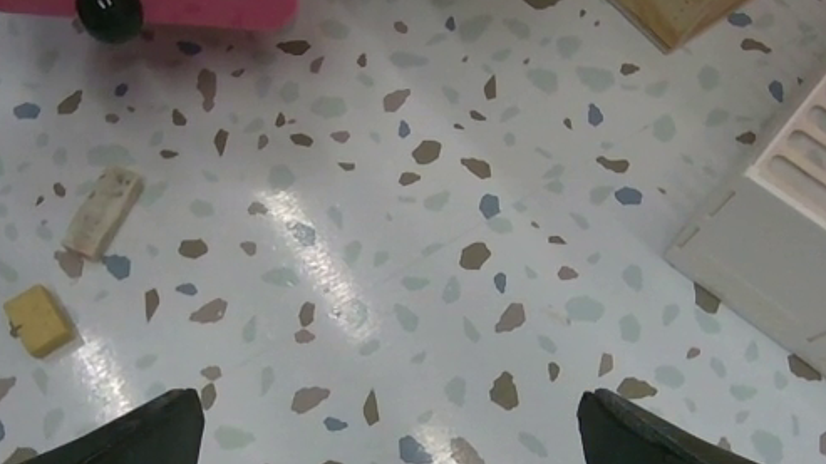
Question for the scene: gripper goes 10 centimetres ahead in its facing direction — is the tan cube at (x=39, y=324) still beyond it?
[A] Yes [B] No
[A]

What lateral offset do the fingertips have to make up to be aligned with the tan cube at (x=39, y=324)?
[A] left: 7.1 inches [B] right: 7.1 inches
[A]

